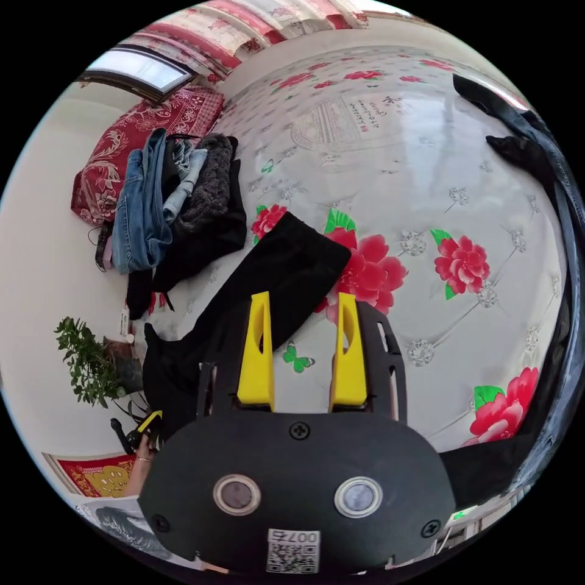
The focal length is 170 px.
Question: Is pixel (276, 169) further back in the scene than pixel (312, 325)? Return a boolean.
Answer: True

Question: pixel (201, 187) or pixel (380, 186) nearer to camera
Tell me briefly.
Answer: Closer: pixel (380, 186)

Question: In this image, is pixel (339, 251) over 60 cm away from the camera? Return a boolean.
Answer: False

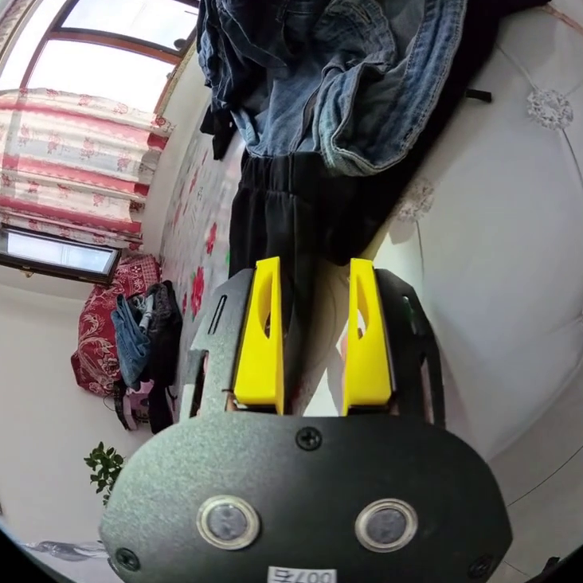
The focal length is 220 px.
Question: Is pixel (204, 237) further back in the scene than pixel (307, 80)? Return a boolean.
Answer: True

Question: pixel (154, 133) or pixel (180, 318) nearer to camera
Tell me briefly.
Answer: Closer: pixel (180, 318)

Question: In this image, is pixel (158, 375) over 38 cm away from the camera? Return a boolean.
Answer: True

